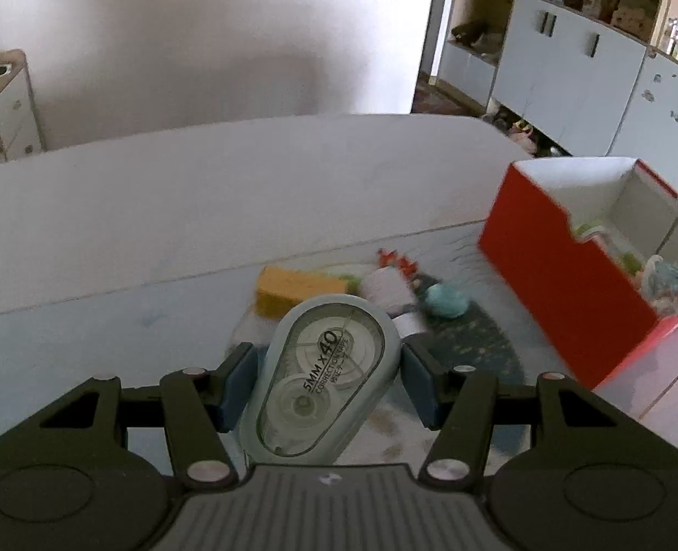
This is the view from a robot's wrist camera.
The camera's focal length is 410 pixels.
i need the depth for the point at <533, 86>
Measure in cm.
201.5 centimeters.
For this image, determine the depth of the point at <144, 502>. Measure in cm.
5.2 centimeters.
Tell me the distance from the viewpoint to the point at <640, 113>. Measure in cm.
146.7 centimeters.
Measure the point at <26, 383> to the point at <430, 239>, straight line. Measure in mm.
396 millimeters.
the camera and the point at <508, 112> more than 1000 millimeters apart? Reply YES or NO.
YES.
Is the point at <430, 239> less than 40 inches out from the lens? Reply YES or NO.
YES.
